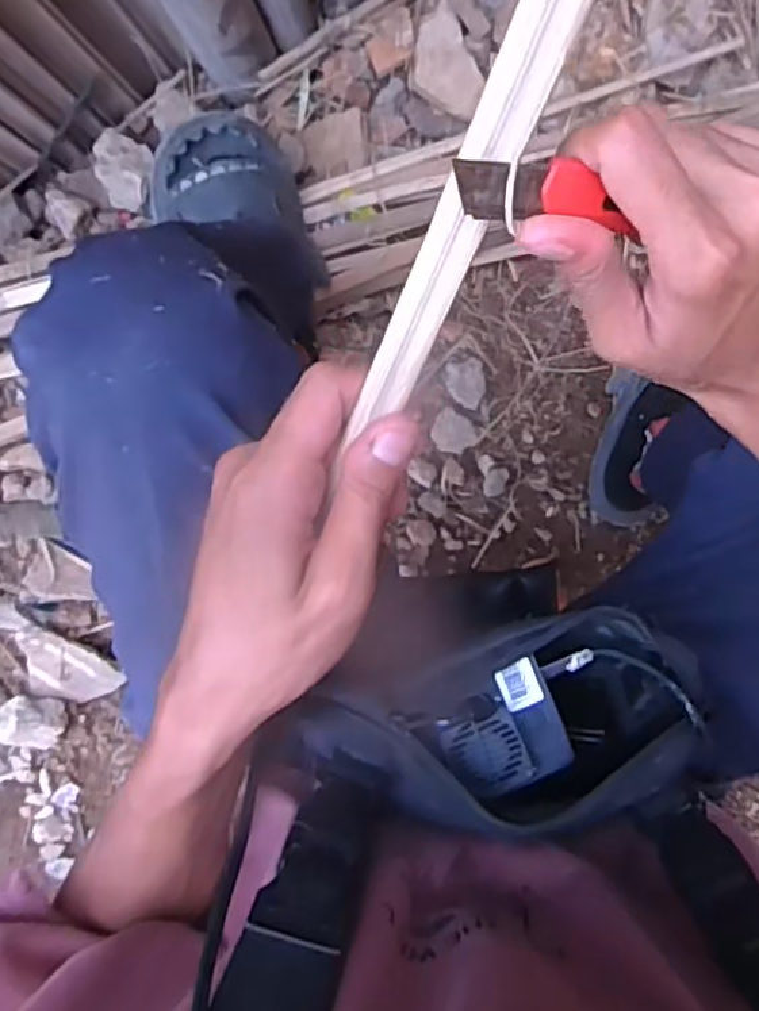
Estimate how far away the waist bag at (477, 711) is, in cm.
45.5
